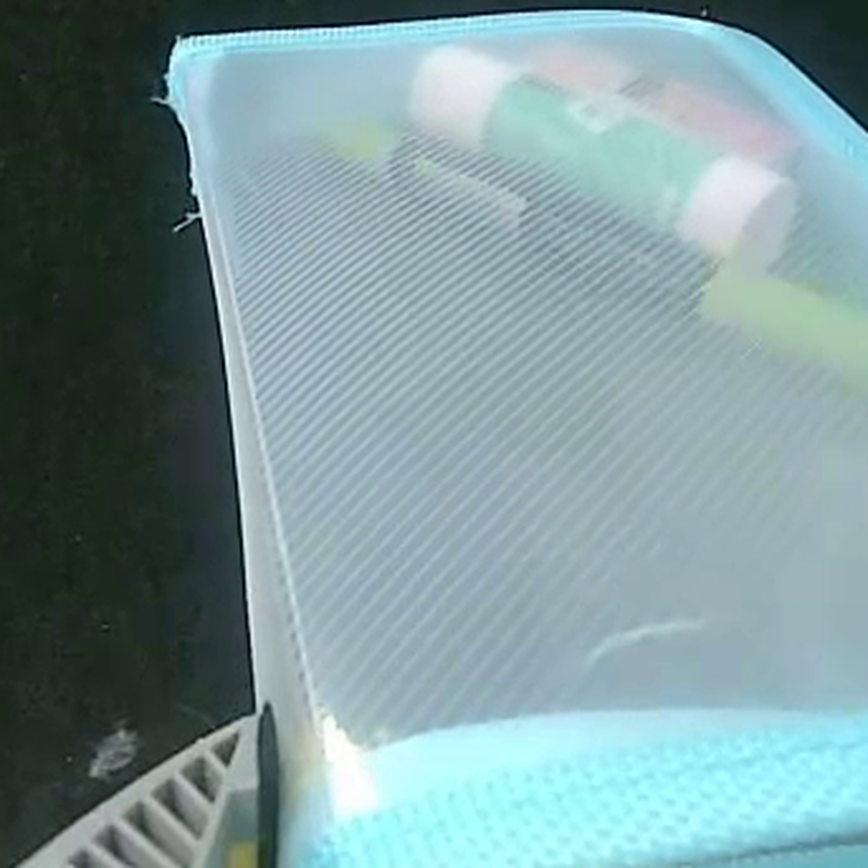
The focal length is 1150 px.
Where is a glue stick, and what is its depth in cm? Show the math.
Position in the image: (725, 203)
Edge pixels: (418, 71), (788, 230)
Size in pixels = sqrt((788 - 418)**2 + (230 - 71)**2) = 403 px
Real size ~ 8.4 cm
Distance = focal length * real size / size in pixels = 1150 * 8.4 / 403 = 24.0 cm
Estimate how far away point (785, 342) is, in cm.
21.1
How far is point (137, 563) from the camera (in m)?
0.25
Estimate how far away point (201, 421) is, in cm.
25.2
